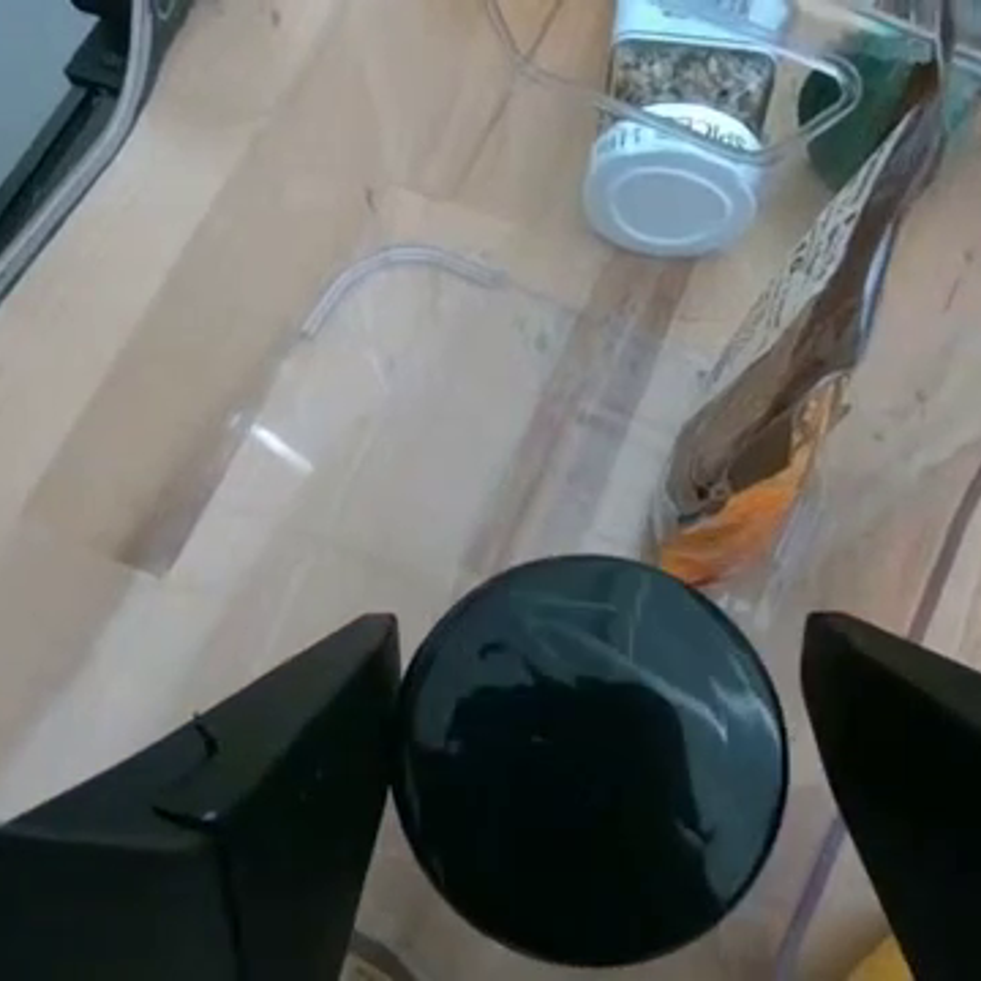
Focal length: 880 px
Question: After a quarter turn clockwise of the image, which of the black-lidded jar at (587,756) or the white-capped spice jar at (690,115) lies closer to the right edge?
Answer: The white-capped spice jar

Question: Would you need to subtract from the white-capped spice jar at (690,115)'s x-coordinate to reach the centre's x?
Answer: Yes

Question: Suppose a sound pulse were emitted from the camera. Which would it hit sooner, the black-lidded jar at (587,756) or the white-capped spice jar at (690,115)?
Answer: The black-lidded jar

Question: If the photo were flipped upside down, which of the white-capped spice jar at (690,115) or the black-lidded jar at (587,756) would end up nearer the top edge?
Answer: The black-lidded jar

